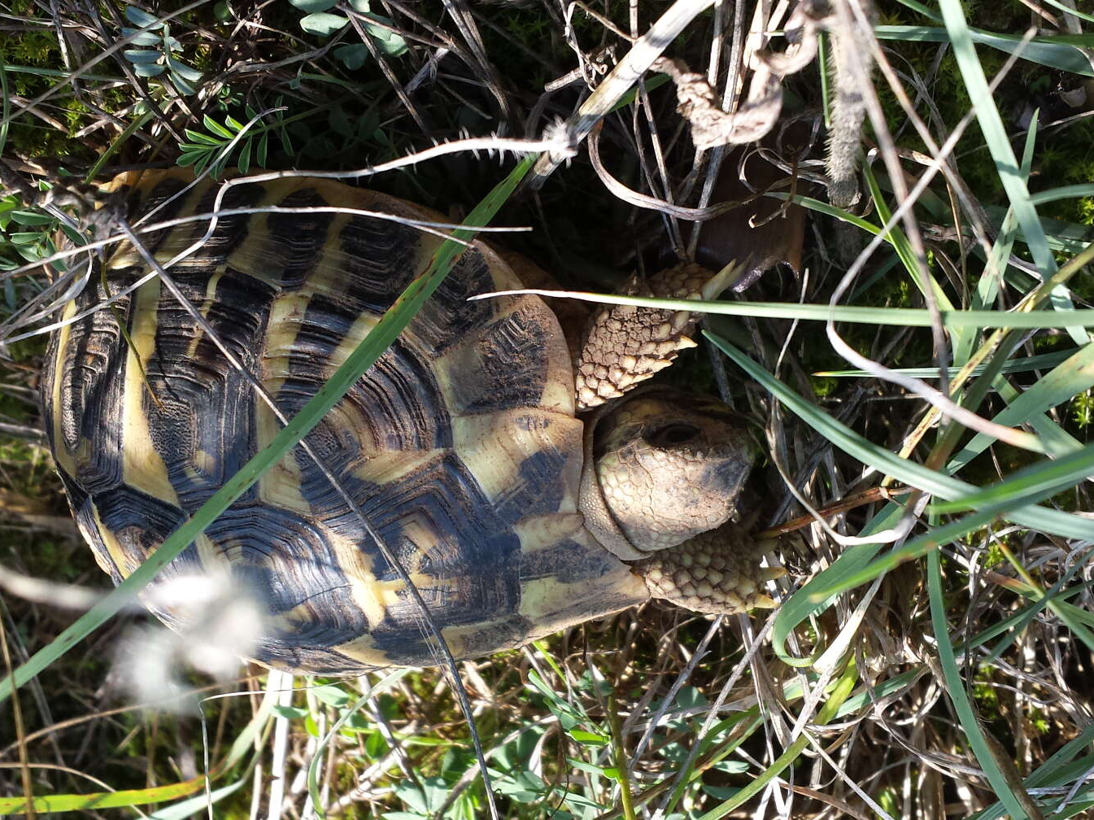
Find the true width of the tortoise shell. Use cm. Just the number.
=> 11.6
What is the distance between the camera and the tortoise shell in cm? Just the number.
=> 27.3
